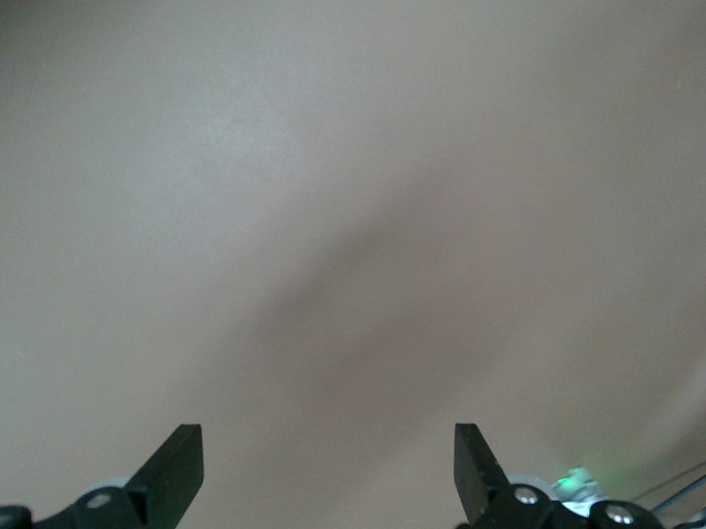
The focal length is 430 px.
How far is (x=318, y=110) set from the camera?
1.526 feet

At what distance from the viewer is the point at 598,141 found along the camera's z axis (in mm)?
535

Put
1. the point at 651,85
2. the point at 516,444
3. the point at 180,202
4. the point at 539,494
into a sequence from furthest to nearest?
the point at 516,444 > the point at 651,85 > the point at 180,202 > the point at 539,494

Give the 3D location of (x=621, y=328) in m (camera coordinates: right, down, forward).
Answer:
(0.374, 0.084, 0.598)

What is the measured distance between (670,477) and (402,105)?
0.708m

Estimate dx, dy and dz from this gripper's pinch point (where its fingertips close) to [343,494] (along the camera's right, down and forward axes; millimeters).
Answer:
(-7, 238, 402)

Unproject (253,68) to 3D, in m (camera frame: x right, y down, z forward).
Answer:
(-0.108, -0.210, 0.444)

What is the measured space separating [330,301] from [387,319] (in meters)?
0.076

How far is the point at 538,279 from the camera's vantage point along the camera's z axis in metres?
0.557

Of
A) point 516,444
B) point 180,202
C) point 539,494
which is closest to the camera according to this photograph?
point 539,494

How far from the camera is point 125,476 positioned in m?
0.504

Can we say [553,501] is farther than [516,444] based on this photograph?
No

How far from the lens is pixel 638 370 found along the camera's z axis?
2.030 ft

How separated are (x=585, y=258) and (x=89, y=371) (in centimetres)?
62.2

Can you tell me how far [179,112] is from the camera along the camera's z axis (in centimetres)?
44.0

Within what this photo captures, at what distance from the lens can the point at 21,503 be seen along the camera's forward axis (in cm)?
48.7

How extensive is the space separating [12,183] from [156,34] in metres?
0.207

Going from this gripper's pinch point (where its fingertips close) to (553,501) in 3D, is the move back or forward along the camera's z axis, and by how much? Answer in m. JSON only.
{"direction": "back", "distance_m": 0.061}

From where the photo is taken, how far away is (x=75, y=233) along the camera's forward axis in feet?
1.456

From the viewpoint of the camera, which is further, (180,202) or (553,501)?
(180,202)

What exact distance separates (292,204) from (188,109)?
0.144 metres

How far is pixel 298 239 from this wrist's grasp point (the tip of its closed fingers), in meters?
0.343

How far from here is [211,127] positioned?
0.448 m

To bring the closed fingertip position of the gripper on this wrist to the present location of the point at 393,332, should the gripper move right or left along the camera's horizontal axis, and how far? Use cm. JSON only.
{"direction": "right", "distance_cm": 5.6}

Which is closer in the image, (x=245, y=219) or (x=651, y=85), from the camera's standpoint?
(x=245, y=219)

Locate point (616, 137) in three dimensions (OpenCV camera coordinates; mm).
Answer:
(330, -168, 538)

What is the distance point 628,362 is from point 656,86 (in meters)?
0.373
